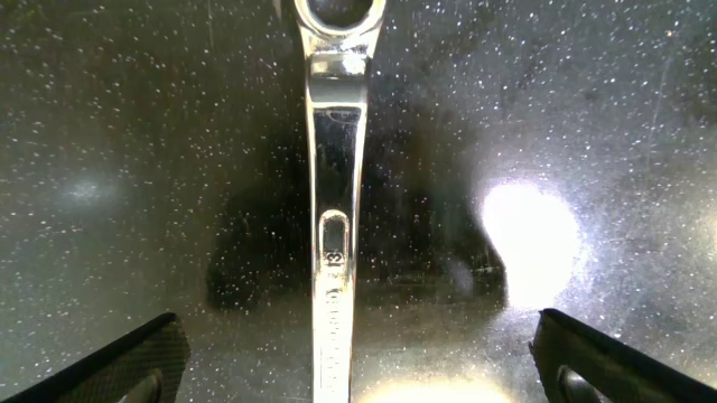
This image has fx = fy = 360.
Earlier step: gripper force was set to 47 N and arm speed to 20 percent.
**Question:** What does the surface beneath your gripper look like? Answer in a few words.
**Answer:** Dark and glossy with pale specks

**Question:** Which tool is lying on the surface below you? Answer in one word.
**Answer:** Wrench

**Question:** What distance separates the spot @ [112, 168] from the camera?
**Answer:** ~0.101 metres

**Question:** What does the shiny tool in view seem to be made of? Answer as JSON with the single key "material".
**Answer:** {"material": "metal"}

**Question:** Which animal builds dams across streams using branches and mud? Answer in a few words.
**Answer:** The beaver

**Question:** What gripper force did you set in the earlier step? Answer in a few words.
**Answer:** 47 N

